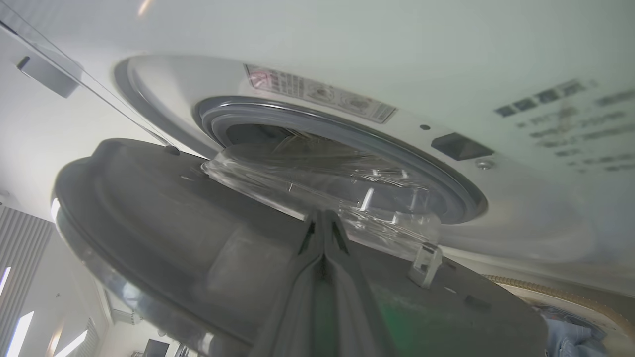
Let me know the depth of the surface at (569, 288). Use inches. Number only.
12.1

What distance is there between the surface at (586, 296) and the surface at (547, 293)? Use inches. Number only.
2.1

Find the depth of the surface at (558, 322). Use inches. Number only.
14.0

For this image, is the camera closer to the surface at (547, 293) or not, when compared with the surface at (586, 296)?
no

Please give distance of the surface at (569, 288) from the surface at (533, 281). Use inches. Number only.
1.6

